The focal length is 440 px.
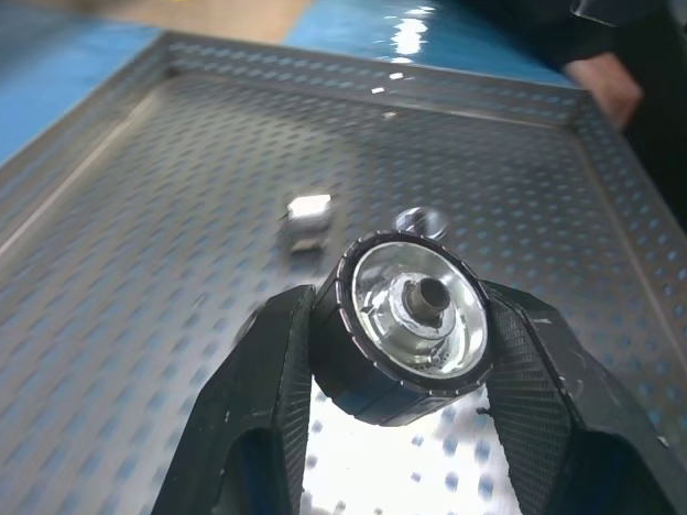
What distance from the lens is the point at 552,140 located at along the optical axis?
1.269 feet

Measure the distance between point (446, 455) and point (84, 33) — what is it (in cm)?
54.2

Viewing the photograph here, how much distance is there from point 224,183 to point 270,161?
0.139 ft

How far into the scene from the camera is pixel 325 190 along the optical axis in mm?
310

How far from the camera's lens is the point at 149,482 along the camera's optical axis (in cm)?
17.1

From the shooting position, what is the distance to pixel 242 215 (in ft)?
0.935

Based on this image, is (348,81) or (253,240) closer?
(253,240)

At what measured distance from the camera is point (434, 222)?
260 mm

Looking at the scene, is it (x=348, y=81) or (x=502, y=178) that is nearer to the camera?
(x=502, y=178)

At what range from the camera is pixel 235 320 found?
229 millimetres

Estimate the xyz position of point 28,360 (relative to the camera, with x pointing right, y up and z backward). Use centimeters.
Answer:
(-15.1, -4.9, -20.3)

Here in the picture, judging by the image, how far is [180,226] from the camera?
274 mm

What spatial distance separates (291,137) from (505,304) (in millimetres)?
302

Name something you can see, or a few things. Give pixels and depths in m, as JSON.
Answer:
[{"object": "roller", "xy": [406, 324], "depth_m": 0.083}]

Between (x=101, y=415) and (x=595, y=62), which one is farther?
(x=595, y=62)

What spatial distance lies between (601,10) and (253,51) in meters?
0.354

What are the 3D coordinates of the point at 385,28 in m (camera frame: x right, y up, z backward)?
(0.056, 0.303, -0.564)

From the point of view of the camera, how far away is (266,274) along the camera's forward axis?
252 millimetres
